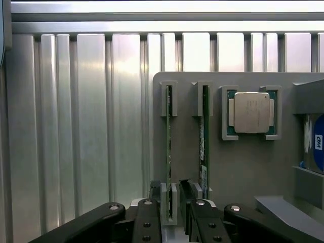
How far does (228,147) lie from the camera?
223 millimetres

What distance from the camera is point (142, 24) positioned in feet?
0.74

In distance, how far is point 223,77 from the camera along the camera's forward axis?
22.2 cm

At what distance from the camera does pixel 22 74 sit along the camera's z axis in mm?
221

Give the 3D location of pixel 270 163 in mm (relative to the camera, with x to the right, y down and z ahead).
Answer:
(124, 46, 225)

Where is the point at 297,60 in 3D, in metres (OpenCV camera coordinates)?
(0.159, -0.074, 0.230)

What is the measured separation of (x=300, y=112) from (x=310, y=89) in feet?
0.09

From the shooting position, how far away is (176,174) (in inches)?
8.71

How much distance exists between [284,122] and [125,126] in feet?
0.59

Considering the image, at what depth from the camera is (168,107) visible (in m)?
0.20

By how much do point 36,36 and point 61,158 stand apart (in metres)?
0.14

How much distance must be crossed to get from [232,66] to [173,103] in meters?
0.09

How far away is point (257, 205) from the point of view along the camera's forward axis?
8.77 inches

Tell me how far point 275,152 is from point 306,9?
173 mm

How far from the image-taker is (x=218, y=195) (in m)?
0.22

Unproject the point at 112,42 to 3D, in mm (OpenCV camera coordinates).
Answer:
(-55, -92, 225)

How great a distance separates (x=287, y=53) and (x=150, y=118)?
177 mm

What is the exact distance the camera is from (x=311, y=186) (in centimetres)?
20.3
